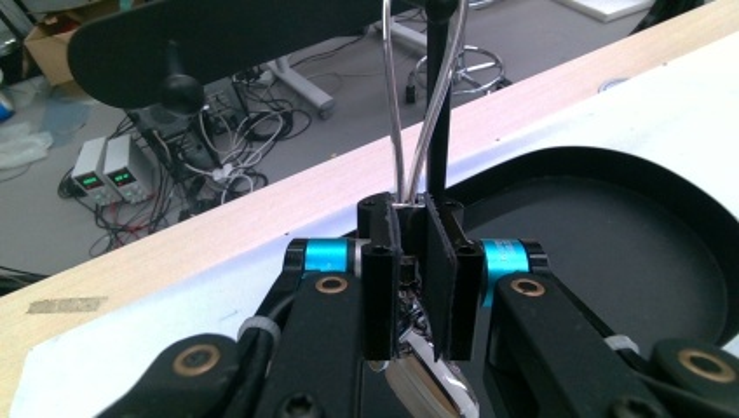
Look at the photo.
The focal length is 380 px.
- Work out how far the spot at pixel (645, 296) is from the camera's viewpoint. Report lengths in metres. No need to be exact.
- About 0.22 metres
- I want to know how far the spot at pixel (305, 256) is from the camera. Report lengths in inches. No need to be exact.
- About 3 inches
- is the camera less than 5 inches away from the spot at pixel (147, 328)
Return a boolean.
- False
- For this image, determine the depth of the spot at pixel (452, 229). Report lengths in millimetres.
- About 92 millimetres
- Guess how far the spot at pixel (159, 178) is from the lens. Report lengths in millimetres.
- About 1515 millimetres
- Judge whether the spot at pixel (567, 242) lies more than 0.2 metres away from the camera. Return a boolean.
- True
